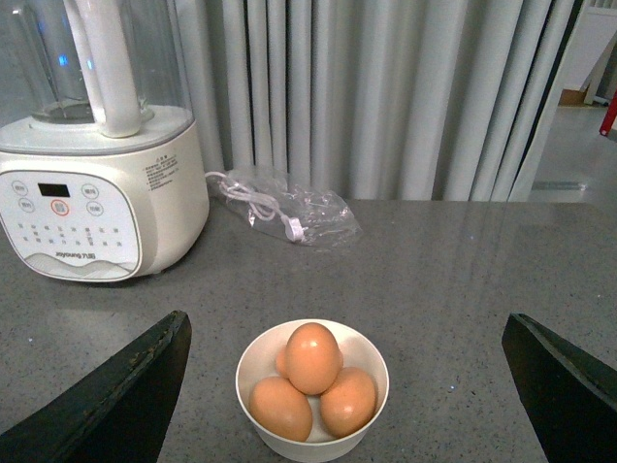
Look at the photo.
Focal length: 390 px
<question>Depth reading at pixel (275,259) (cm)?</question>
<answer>51.8 cm</answer>
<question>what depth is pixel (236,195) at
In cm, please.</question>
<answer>64.5 cm</answer>
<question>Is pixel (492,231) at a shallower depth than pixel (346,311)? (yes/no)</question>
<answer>no</answer>
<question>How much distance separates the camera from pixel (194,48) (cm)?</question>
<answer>56.0 cm</answer>
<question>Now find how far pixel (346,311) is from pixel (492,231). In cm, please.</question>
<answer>30.6 cm</answer>
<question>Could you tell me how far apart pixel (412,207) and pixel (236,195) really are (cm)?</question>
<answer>30.2 cm</answer>
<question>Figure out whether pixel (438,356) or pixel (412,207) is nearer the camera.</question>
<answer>pixel (438,356)</answer>
